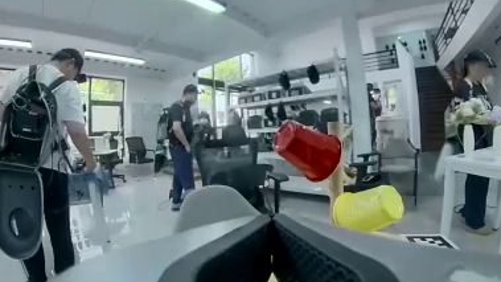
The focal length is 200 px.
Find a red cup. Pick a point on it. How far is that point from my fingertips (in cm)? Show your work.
Where the fingertips would meet: at (290, 205), depth ≈ 11.0 cm
Red cup: at (315, 152), depth ≈ 26.3 cm
Forward = object depth − fingertip depth = 26.3 − 11.0 = 15.3 cm
Right of the fingertips ≈ 4.4 cm
Down from the fingertips ≈ -0.1 cm
Total distance = √(forward² + right² + down²) = √(15.3² + 4.4² + (-0.1)²) = 15.9 cm
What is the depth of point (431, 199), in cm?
227.1
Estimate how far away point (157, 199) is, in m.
3.087
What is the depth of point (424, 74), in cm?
650.3
